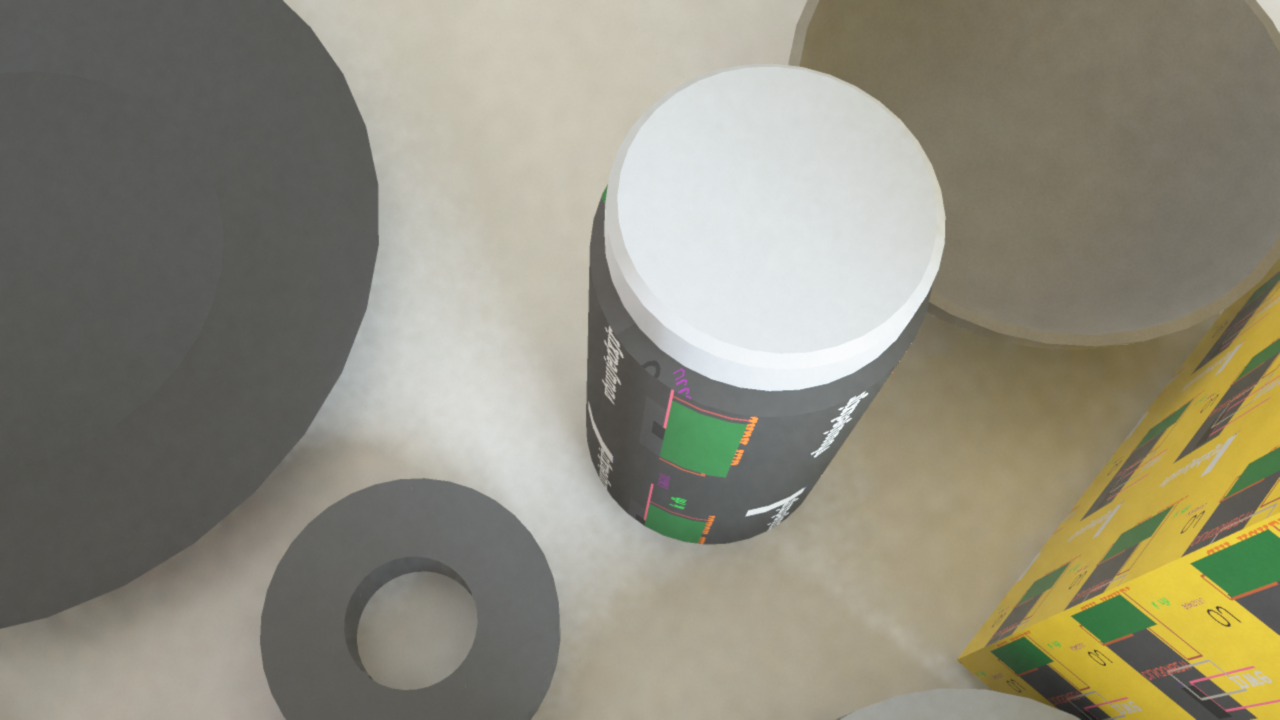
Estimate how far from the lens pixel [1162, 22] is. (in centimetres) Answer in a sentence. Answer: Seen from the camera, pixel [1162, 22] lies at a depth of 36.6 centimeters.
Tell me the distance from the viewpoint to the bowl @ [1078, 153]. (in centimetres) Answer in a sentence. Answer: The range from the camera to the bowl @ [1078, 153] is 37.7 centimeters.
Is it pixel [1170, 493] or the jar @ [750, 293] that's closer to the camera? Answer in a sentence. Answer: Of pixel [1170, 493] and the jar @ [750, 293], the lower depth value goes to the jar @ [750, 293].
What depth does the camera see pixel [241, 104] at (centimetres)? Answer in a sentence. Answer: Seen from the camera, pixel [241, 104] lies at a depth of 36.1 centimeters.
What distance is pixel [463, 300] from the camera at (centimetres)? Answer in a sentence. Answer: The range from the camera to pixel [463, 300] is 35.5 centimeters.
Need depth of pixel [13, 497] from the camera. (in centimetres) Answer in a sentence. Answer: Pixel [13, 497] lies at roughly 32.2 centimeters from the camera.
What's the depth of pixel [657, 649] in this frame (centimetres)? Answer in a sentence. Answer: Pixel [657, 649] sits 32.3 centimeters from the camera.
